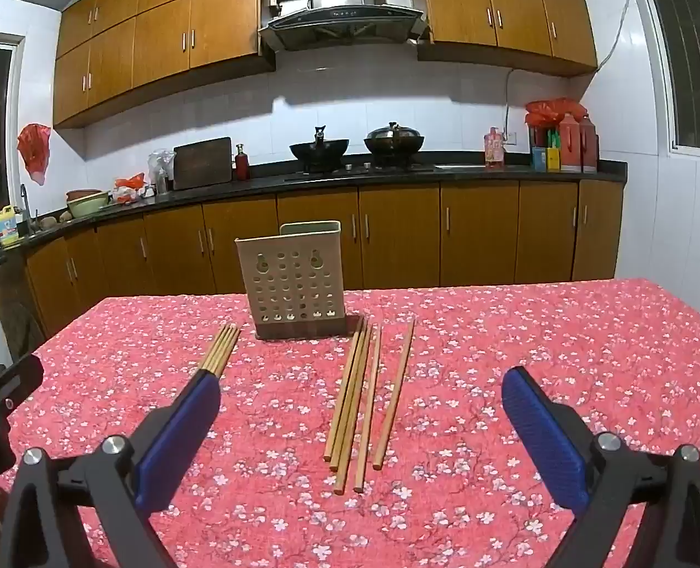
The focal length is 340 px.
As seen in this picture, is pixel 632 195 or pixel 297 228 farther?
pixel 632 195

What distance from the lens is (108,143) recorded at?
1.908 meters

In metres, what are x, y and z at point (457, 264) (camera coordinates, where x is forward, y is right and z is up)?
(1.623, 0.530, 0.095)

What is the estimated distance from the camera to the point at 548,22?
1286mm

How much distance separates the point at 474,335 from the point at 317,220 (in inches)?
47.92

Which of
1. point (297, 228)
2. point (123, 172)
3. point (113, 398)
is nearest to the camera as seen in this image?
point (113, 398)

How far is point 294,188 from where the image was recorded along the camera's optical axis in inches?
58.71

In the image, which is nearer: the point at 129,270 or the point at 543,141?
the point at 129,270

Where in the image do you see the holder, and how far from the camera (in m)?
(293, 283), 0.432 m

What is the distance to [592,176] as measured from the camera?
4.714 feet

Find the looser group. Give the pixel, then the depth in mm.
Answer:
(366,433), 279 mm

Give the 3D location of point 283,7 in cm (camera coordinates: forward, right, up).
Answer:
(160.3, -44.5, 175.9)

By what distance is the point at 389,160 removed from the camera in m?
1.694

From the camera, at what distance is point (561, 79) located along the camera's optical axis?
171.6 cm

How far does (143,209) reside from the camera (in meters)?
1.521

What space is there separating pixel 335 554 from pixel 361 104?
6.940ft

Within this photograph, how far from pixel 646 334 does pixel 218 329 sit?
658mm

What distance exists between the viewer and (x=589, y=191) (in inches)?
57.36

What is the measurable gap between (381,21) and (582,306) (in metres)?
1.692
